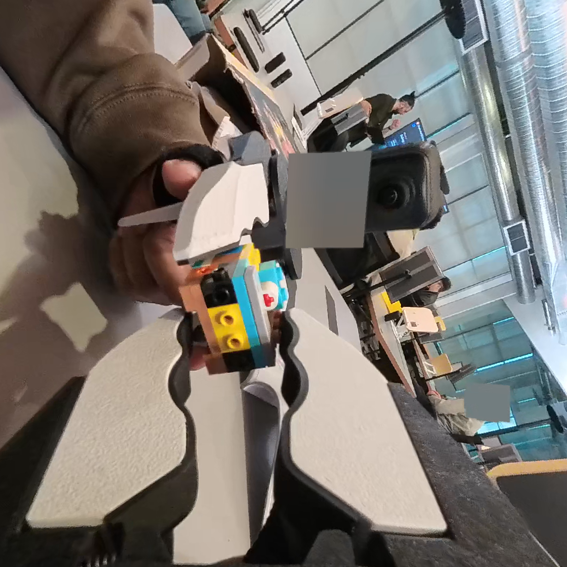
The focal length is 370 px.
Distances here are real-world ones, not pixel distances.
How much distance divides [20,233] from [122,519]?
202mm

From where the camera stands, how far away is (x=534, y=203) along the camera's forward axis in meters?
5.492

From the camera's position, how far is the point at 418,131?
5549 mm

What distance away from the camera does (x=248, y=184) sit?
0.162 m

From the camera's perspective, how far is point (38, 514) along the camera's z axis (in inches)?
2.08

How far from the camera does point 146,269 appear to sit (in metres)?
0.214

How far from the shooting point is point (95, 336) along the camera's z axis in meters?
0.214

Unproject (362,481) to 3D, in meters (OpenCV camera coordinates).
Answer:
(0.014, 0.038, 0.068)

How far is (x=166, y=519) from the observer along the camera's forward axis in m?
0.064

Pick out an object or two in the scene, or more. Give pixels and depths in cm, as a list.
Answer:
- build [229,321]: 11.8 cm
- cardboard box [229,57]: 51.8 cm

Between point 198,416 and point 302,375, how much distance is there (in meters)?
0.202

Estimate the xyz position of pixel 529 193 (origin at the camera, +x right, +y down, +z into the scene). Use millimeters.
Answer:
(3102, -1081, 5499)

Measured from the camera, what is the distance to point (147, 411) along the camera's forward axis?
0.253 feet
